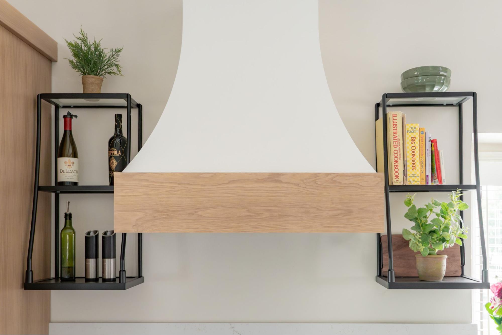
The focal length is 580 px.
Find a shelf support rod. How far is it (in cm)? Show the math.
Location: (478, 187)
Edges: (474, 92), (484, 282)
Span in pixels = √((484 − 474)² + (282 − 92)²) = 190 px
Actual span ≈ 78.0 cm
Distance from the camera = focal length × actual span / span in pixels = 580 × 78.0 / 190 = 238.1 cm
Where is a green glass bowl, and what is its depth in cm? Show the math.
Location: (426, 84)
Edges: (401, 85), (449, 83)
Span in pixels = √((449 − 401)² + (85 − 83)²) = 48 px
Actual span ≈ 20.0 cm
Distance from the camera = focal length × actual span / span in pixels = 580 × 20.0 / 48 = 241.7 cm
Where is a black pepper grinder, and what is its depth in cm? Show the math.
Location: (92, 255)
Edges: (91, 280), (92, 230)
Span in pixels = √((92 − 91)² + (280 − 230)²) = 50 px
Actual span ≈ 20.5 cm
Distance from the camera = focal length × actual span / span in pixels = 580 × 20.5 / 50 = 237.8 cm
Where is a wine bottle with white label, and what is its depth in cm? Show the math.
Location: (67, 155)
Edges: (67, 185), (68, 111)
Span in pixels = √((68 − 67)² + (185 − 111)²) = 74 px
Actual span ≈ 30.8 cm
Distance from the camera = focal length × actual span / span in pixels = 580 × 30.8 / 74 = 241.4 cm
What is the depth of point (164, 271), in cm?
254.3
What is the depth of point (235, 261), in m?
2.551
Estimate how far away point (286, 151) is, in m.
2.090
